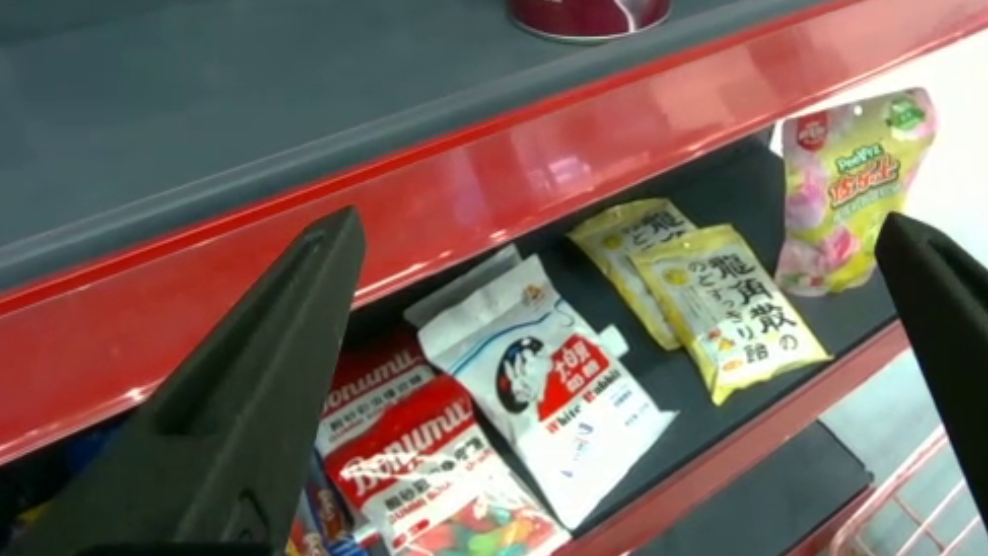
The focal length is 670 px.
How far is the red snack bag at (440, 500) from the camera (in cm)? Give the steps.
True span ~ 10.6 cm
Endpoints: (384, 540), (500, 459)
Apparent span = sqrt((500 - 384)**2 + (540 - 459)**2) = 141 px
Depth = focal length * true span / apparent span = 670 * 10.6 / 141 = 50.4 cm
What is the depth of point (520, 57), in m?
0.24
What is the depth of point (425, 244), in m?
0.21
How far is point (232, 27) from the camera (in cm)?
26.5
